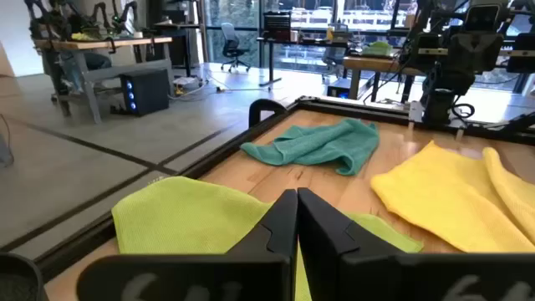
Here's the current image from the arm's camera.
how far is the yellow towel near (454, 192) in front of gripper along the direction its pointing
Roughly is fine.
28 cm.
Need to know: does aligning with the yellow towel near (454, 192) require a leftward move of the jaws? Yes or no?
No.
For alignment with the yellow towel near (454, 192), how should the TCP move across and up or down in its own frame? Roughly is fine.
28 cm right, then 15 cm down.
